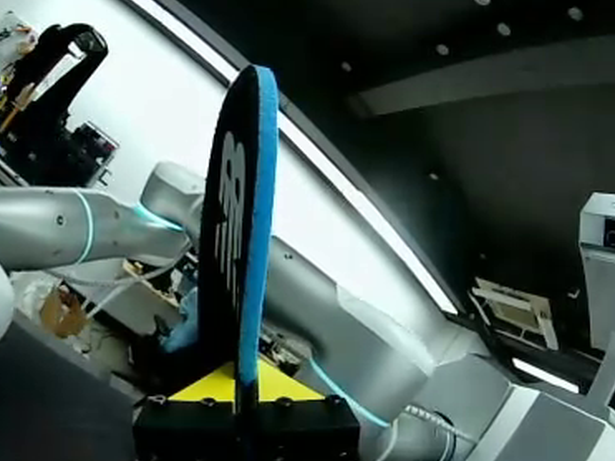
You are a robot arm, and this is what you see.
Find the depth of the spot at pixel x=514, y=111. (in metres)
2.17 metres
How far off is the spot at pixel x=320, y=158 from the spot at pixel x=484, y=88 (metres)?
1.73 metres
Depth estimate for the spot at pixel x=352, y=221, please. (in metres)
3.84 metres
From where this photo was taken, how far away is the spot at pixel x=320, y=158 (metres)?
3.26 metres
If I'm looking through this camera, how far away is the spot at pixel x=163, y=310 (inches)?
98 inches
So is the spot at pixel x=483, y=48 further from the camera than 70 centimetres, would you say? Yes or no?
Yes
